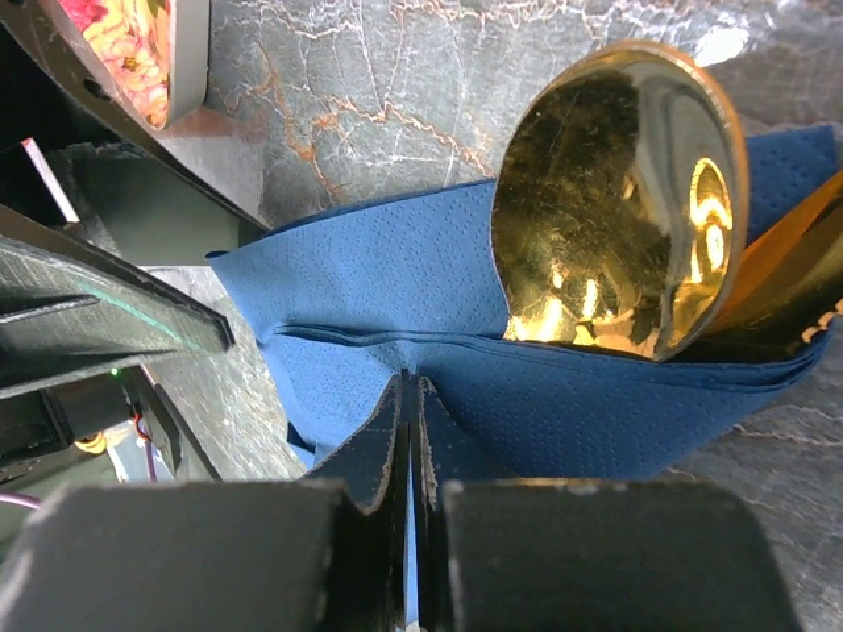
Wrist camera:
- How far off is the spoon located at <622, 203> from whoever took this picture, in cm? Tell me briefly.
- Maybe 8.1cm.
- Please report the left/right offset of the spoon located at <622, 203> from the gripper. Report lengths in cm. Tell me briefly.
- Estimate: 3.4cm right.
